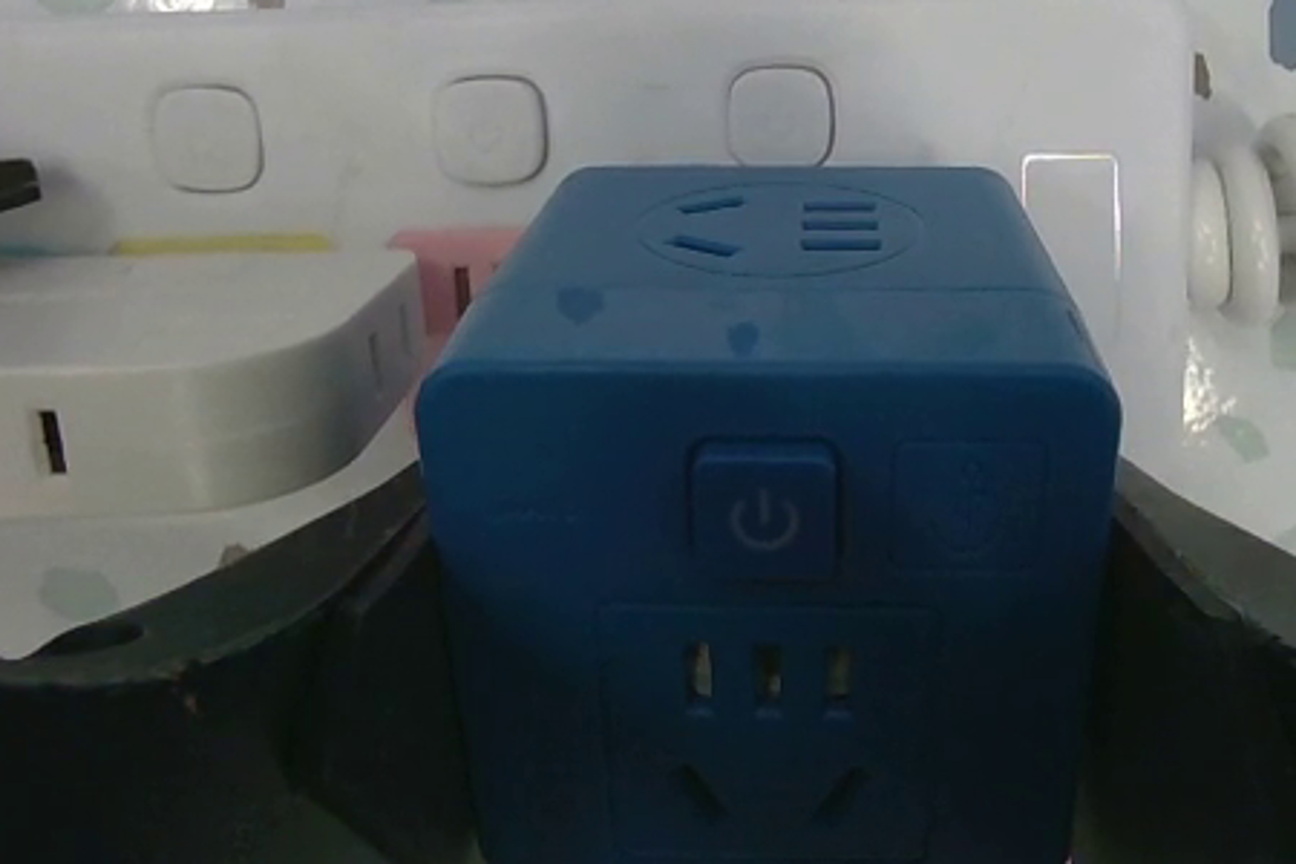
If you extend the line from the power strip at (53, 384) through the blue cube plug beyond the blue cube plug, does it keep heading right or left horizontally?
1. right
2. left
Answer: 1. right
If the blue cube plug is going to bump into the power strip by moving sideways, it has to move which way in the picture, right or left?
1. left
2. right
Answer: 1. left
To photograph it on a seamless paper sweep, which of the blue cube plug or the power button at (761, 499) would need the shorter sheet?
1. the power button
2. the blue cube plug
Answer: 1. the power button
